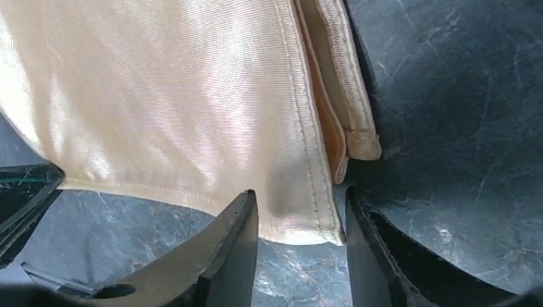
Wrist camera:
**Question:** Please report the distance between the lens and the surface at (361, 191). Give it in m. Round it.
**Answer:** Estimated at 0.15 m.

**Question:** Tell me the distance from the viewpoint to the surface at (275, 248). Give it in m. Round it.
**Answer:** Around 0.20 m.

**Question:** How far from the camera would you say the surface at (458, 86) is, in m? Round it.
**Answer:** About 0.10 m from the camera.

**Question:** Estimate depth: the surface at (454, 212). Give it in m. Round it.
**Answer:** 0.13 m or so.

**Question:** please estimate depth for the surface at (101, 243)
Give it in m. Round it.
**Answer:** Roughly 0.39 m from the viewpoint.

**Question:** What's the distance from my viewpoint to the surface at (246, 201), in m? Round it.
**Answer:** 0.13 m.

